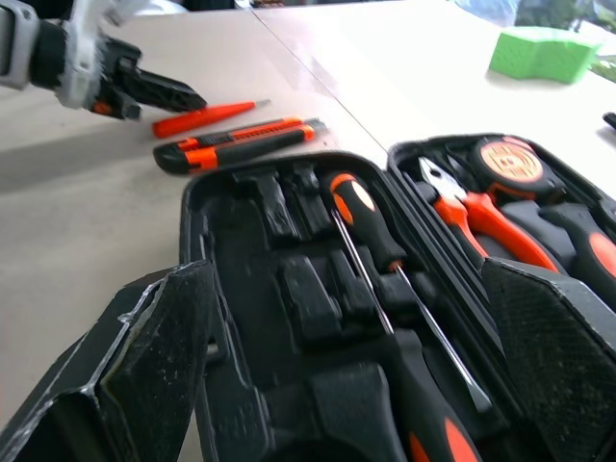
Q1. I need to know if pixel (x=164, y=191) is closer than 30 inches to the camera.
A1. yes

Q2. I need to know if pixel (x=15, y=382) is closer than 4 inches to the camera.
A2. no

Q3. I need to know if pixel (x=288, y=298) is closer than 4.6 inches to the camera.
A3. no

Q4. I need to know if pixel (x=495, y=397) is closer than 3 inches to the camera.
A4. no

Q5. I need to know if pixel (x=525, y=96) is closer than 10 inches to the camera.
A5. no

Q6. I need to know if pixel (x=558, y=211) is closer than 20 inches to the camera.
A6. yes

